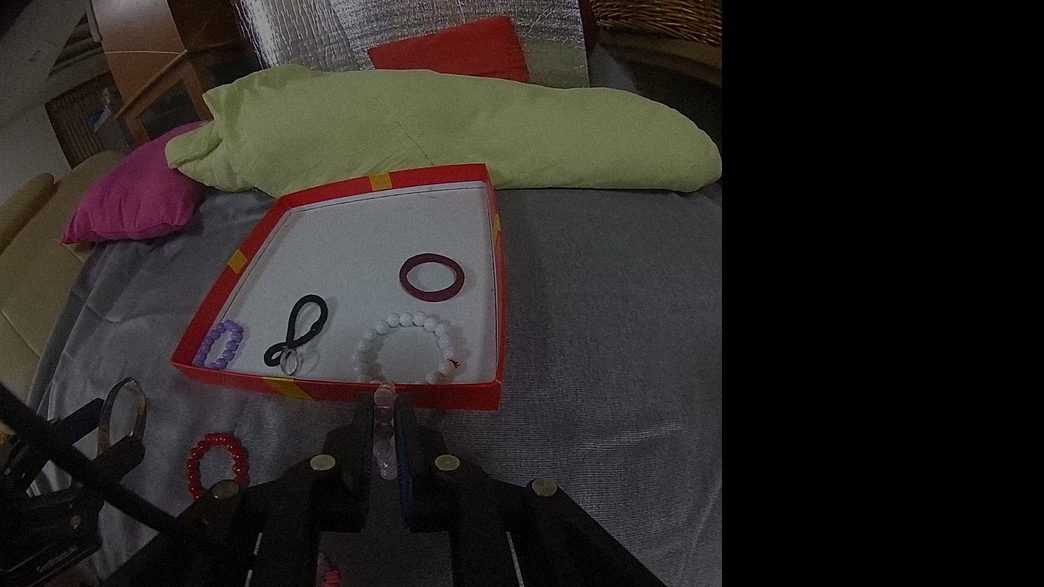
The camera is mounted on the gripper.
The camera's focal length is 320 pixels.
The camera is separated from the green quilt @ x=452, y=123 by 13 inches.
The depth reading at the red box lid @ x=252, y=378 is 8 inches.
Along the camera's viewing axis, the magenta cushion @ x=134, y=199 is 20 inches out.
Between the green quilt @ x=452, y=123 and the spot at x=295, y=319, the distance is 11 inches.
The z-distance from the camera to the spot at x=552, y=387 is 6 inches.
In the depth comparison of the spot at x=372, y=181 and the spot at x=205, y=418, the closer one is the spot at x=205, y=418.
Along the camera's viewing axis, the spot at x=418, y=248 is 11 inches out.
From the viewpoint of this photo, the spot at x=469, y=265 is 9 inches away.
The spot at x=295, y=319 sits 10 inches from the camera.
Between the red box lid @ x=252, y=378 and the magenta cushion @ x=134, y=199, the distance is 22 inches.
